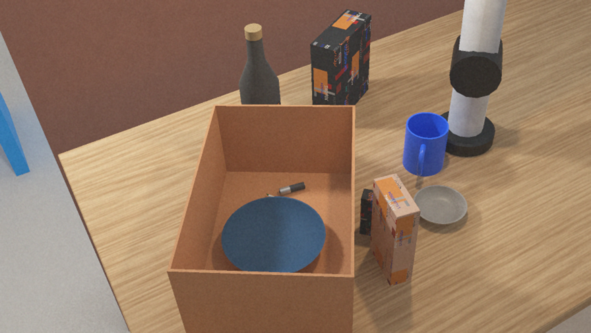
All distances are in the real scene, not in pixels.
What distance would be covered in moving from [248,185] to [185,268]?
0.303 m

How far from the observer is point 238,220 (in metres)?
1.108

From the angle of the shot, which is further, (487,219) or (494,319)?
(487,219)

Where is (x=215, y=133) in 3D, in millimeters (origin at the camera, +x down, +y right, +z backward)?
(-61, -148, -1126)

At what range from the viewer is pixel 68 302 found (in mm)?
2092

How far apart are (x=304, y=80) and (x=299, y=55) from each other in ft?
0.742

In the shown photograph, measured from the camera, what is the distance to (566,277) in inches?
39.93

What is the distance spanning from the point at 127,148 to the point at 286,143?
368 millimetres

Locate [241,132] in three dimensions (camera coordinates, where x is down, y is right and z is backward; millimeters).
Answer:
(-65, -104, -1162)

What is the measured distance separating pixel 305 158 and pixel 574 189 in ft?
1.684

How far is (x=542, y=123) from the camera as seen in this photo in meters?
1.302

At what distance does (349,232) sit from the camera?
43.49 inches

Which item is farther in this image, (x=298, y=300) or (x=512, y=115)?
(x=512, y=115)

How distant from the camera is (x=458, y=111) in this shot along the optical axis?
120.0 centimetres

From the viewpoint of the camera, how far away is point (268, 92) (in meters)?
1.118

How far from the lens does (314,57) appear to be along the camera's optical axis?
1.235m

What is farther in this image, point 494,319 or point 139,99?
point 139,99
